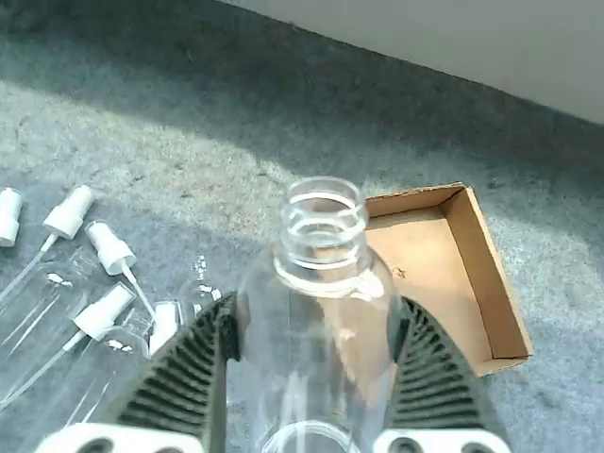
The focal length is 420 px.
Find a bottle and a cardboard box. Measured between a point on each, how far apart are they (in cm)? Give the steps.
Bottle: at (319, 306), depth ≈ 10.8 cm
Cardboard box: at (428, 233), depth ≈ 40.1 cm
Difference in the image plane ≈ 10.9 cm
Depth difference = 40.1 - 10.8 = 29.3 cm
Distance = √(difference in the image plane² + depth difference²) = √(10.9² + 29.3²) = 31.3 cm
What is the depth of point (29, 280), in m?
0.320
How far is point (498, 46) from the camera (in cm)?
42.5
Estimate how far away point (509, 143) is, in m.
0.458
